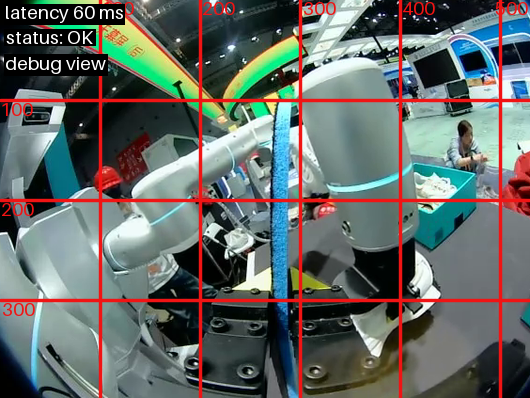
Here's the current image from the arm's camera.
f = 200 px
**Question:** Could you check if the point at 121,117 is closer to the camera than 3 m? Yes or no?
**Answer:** no

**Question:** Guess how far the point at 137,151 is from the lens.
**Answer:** 6.38 m

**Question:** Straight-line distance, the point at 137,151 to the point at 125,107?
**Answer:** 1.95 m

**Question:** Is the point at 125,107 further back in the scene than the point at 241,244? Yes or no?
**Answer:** yes

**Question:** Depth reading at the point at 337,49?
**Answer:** 6.54 m

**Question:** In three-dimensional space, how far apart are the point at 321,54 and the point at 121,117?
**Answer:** 8.79 m

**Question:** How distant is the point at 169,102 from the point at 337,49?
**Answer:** 7.46 m

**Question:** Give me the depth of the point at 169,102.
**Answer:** 6.61 m

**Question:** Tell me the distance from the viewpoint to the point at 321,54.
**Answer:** 6.79 m

